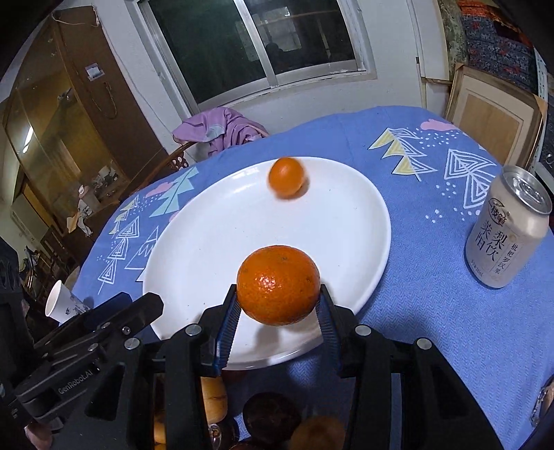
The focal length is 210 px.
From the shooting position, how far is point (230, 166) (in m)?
0.37

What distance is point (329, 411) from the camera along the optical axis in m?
0.11

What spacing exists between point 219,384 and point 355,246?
0.15 m

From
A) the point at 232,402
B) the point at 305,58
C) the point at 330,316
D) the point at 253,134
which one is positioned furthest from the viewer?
the point at 305,58

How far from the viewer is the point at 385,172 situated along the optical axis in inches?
9.49

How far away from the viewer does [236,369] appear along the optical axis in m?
0.12

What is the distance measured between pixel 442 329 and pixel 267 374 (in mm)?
141

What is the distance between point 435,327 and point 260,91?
134.1cm

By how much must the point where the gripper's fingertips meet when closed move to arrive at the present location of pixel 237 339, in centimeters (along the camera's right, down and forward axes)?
(-3.5, 4.9, 3.0)

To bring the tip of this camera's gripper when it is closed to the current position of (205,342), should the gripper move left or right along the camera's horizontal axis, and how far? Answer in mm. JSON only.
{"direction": "left", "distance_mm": 30}

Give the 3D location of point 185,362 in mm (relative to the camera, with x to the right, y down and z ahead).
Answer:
(-32, 43, 58)

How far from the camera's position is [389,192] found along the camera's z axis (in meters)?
0.22

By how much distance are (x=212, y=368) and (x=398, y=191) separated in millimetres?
245

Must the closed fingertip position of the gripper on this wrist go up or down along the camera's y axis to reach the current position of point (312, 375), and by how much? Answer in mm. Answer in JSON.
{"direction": "down", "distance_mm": 66}

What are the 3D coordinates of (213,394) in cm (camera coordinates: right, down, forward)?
(-4.0, 9.9, 10.1)

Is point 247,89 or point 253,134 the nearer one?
point 253,134

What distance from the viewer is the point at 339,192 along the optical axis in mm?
226

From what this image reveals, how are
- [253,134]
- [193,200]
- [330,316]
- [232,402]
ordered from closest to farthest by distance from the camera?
[330,316] < [232,402] < [193,200] < [253,134]

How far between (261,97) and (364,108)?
58.9 cm

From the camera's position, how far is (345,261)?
0.18 m

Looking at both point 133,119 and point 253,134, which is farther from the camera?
point 133,119

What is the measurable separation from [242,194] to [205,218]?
5.9cm

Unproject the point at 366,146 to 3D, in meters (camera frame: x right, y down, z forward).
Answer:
(0.137, -0.140, 0.292)

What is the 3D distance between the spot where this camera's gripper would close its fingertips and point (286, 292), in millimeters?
36

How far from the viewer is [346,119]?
1.199 feet

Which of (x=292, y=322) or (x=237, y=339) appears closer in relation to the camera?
(x=292, y=322)

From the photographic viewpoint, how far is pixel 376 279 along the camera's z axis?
127 mm
